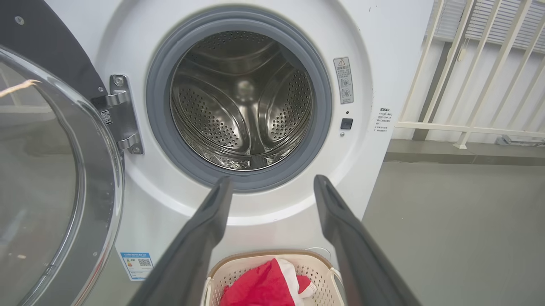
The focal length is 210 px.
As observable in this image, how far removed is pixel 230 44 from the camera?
0.642 m

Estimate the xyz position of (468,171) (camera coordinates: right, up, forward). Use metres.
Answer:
(1.337, -0.042, 1.385)

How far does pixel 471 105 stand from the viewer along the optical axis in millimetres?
1428

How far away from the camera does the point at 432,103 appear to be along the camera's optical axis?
1452 millimetres

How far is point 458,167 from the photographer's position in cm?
143.6

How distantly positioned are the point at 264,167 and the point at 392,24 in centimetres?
36.0

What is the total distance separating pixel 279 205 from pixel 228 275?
220 millimetres

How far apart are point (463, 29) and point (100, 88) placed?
1.838 meters

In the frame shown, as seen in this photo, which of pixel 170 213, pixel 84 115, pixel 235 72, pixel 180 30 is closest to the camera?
pixel 84 115

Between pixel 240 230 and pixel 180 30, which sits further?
pixel 240 230

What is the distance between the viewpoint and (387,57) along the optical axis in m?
0.353

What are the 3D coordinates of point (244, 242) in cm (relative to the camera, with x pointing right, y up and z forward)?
(-7.7, -19.6, 52.0)

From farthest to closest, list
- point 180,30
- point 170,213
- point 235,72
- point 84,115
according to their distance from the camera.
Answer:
point 235,72, point 170,213, point 180,30, point 84,115

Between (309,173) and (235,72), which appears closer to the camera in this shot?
(309,173)

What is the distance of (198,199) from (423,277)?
2.463 feet

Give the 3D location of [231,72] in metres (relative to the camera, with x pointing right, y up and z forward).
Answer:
(-0.146, 0.311, 0.688)

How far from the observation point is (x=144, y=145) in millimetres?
399

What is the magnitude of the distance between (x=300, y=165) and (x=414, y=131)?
1623mm

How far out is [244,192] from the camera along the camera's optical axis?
475 mm

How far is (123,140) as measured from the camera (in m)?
0.352

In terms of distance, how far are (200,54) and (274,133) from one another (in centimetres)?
36.4

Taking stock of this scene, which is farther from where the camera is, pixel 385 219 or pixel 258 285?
pixel 385 219

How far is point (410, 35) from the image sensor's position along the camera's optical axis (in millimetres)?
341
